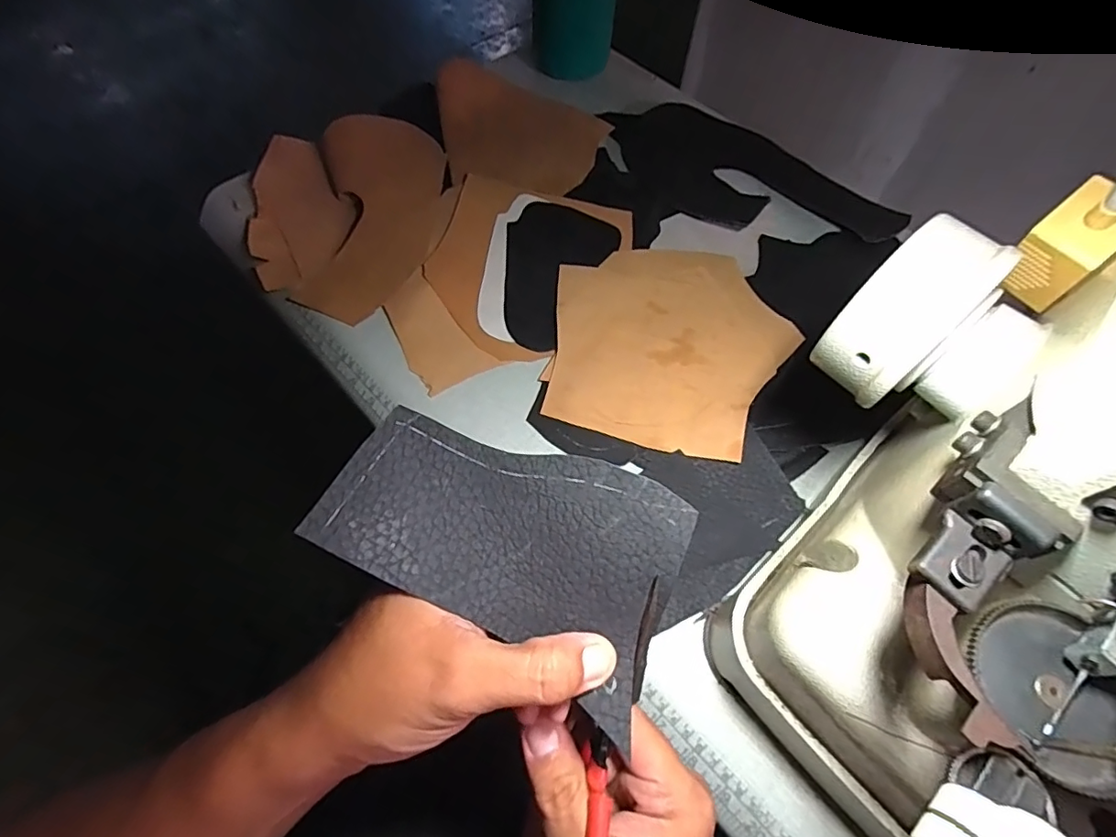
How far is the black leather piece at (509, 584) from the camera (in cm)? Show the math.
Opposite edges: (295, 529), (628, 759)
True size ~ 16.8 cm
Apparent size = sqrt((628 - 295)**2 + (759 - 529)**2) = 405 px
Focal length ~ 550 px
Distance = focal length * true size / apparent size = 550 * 16.8 / 405 = 22.8 cm
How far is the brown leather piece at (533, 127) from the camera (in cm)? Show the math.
Opposite edges: (436, 90), (595, 162)
True size ~ 16.8 cm
Apparent size = sqrt((595 - 436)**2 + (162 - 90)**2) = 175 px
Distance = focal length * true size / apparent size = 550 * 16.8 / 175 = 52.8 cm
